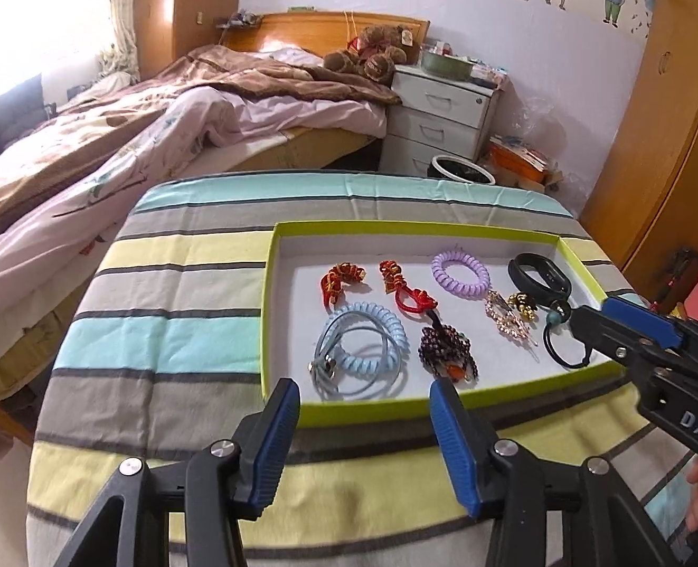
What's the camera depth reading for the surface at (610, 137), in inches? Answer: 42.7 inches.
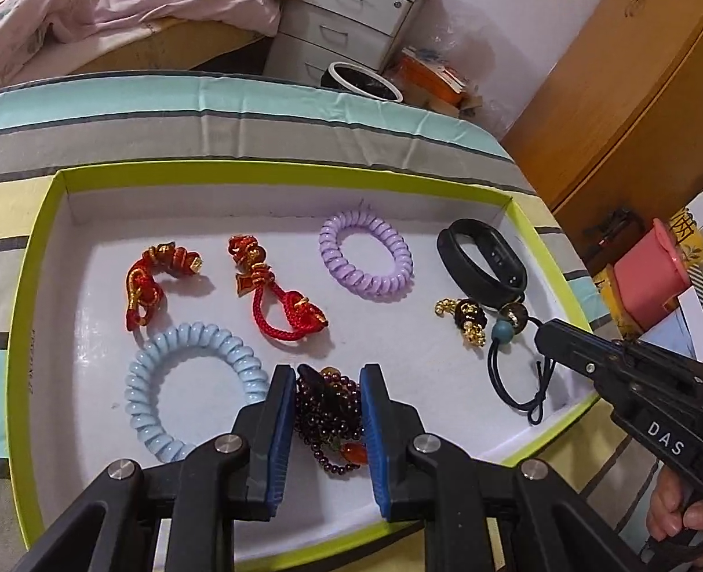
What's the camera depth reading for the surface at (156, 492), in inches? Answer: 2.5 inches.
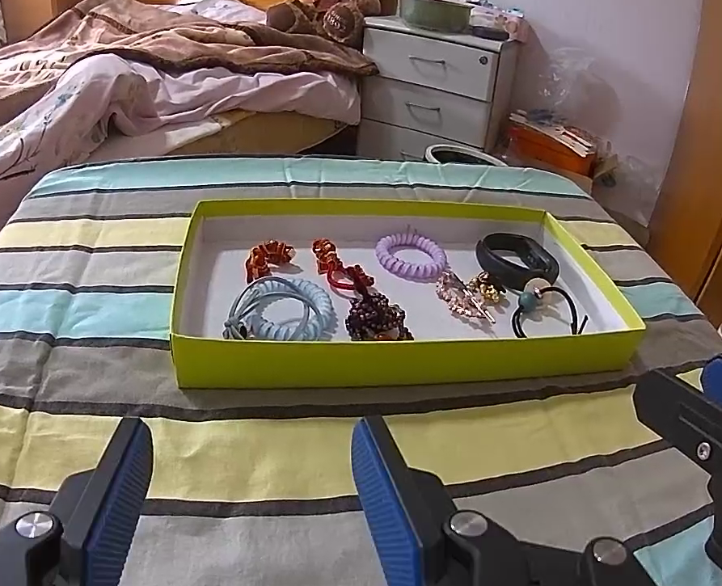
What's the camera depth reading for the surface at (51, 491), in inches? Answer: 6.7 inches.
